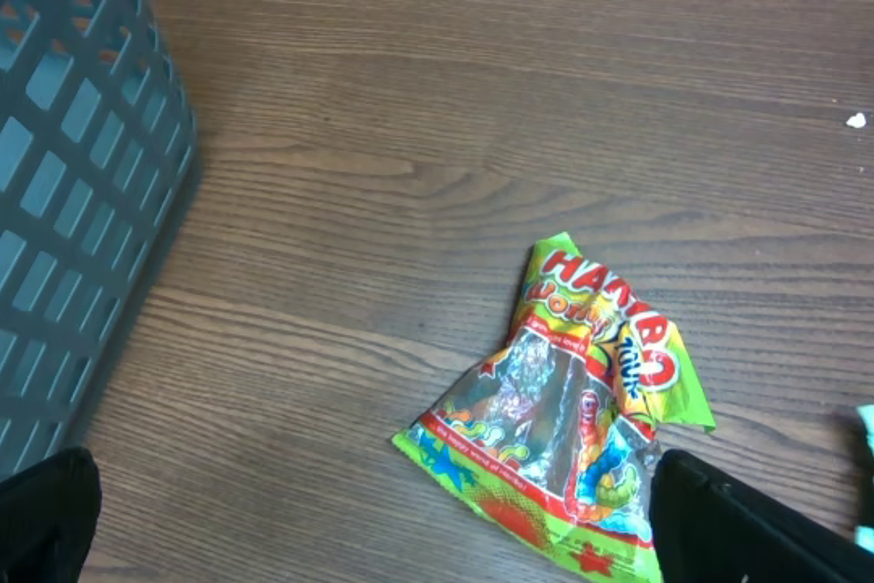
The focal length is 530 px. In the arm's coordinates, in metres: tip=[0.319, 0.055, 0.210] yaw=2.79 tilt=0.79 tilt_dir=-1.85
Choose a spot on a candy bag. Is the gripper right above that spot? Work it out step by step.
Candy bag: pixel (533, 442)
Where the gripper would land: (396, 477)
Gap right in the image ≈ 0.071 m
Gap up in the image ≈ 0.016 m
Image right, in the arm's axes = (cos(yaw), sin(yaw)) = (cos(2.79), sin(2.79)) = (-0.939, 0.344)
Image up, in the arm's axes = (-sin(yaw), cos(yaw)) = (-0.344, -0.939)
Move = gap right · image right + gap up · image up = 0.071 · (-0.939, 0.344) + 0.016 · (-0.344, -0.939) = (-0.072, 0.009) m
Target = tip + move = (0.319, 0.055) + (-0.072, 0.009) = (0.247, 0.064) m
Length of the move = √((-0.072)² + 0.009²) = 0.073 m
Lined up (within 0.02 m)? 0.073 ≥ 0.02, so no
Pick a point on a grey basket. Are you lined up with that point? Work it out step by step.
Grey basket: pixel (21, 127)
Where the gripper would land: (396, 477)
Gap right in the image ≈ -0.135 m
Gap up in the image ≈ 0.123 m
Image right, in the arm's axes = (cos(yaw), sin(yaw)) = (cos(2.79), sin(2.79)) = (-0.939, 0.344)
Image up, in the arm's axes = (-sin(yaw), cos(yaw)) = (-0.344, -0.939)
Move = gap right · image right + gap up · image up = -0.135 · (-0.939, 0.344) + 0.123 · (-0.344, -0.939) = (0.084, -0.162) m
Target = tip + move = (0.319, 0.055) + (0.084, -0.162) = (0.403, -0.107) m
Length of the move = √(0.084² + (-0.162)²) = 0.182 m
Lined up (within 0.02 m)? 0.182 ≥ 0.02, so no
